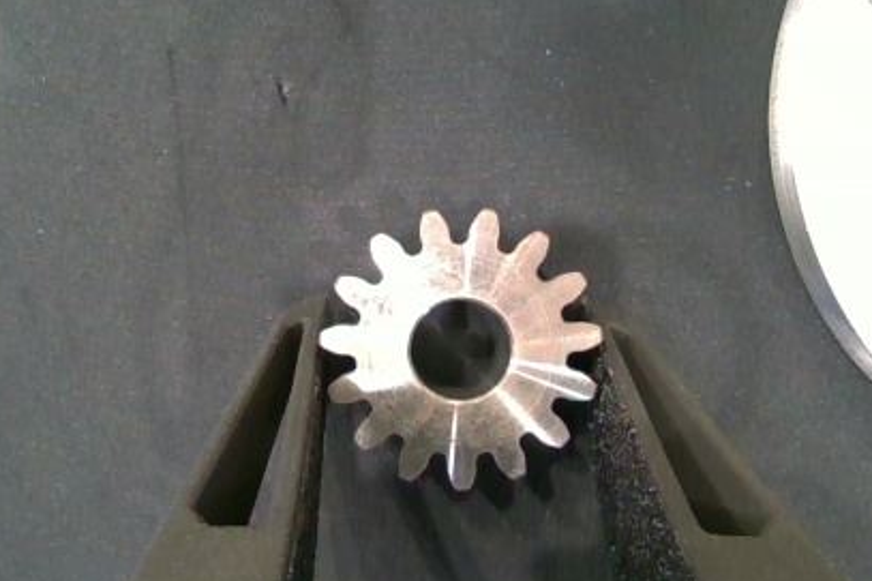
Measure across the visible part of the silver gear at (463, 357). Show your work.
Actual span: about 3.9 cm
Edges: (429, 213), (487, 453)
Span in the image = sqrt((487 - 429)^2 + (453 - 213)^2) = 247 px
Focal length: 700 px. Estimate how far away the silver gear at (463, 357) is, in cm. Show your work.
Depth = focal length * actual span / span in the image = 700 * 3.9 / 247 = 11.1 cm
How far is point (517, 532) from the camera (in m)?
0.13
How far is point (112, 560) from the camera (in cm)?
13.3
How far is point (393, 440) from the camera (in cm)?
12.3
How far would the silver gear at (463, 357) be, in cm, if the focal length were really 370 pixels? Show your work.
Depth = focal length * actual span / span in the image = 370 * 3.9 / 247 = 5.8 cm
